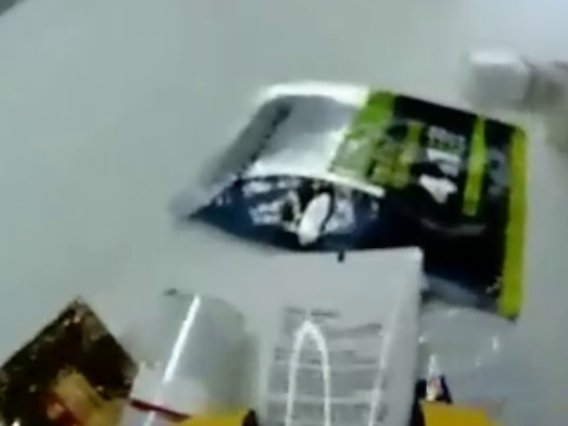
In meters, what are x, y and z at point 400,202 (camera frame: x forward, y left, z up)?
(0.163, -0.051, 0.005)

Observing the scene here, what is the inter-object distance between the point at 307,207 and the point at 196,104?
0.112m

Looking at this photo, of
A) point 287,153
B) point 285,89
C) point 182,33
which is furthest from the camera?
point 182,33

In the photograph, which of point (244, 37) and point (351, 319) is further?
point (244, 37)

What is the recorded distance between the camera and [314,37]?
27.0 centimetres

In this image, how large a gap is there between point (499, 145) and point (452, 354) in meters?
0.118

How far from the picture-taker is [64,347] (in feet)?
0.386

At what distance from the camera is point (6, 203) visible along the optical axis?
202 mm

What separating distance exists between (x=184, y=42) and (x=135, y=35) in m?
0.071

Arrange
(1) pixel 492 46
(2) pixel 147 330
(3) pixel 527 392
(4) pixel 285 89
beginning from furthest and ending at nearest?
(1) pixel 492 46, (4) pixel 285 89, (2) pixel 147 330, (3) pixel 527 392

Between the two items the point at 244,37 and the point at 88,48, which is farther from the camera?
the point at 88,48

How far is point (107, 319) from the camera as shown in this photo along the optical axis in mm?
147

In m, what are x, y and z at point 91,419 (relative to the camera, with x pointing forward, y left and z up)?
(0.110, 0.071, -0.071)

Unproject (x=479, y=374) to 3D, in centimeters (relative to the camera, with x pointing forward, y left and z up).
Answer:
(11.6, -6.9, -5.7)

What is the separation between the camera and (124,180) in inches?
7.73

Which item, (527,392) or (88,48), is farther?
(88,48)

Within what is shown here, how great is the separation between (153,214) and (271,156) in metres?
0.064

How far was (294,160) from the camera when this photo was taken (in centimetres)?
18.5

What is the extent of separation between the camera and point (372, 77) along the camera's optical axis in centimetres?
23.0

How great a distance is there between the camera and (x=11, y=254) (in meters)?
0.176

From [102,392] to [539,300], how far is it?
174 mm

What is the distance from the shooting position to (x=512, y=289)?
13.3 cm

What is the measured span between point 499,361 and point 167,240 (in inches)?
5.77
